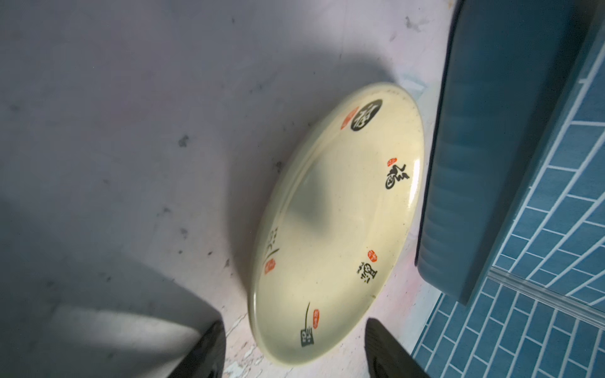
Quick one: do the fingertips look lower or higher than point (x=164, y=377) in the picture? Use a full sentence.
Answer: In the picture, the fingertips appear higher than point (x=164, y=377).
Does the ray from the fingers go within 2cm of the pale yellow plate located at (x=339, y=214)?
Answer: no
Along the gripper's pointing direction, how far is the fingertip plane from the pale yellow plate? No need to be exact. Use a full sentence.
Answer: The along-axis distance from the fingertips to the pale yellow plate works out to 4cm.
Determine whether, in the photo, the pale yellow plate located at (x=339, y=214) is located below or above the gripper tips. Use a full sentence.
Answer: The pale yellow plate located at (x=339, y=214) appears above the gripper tips in the photo.
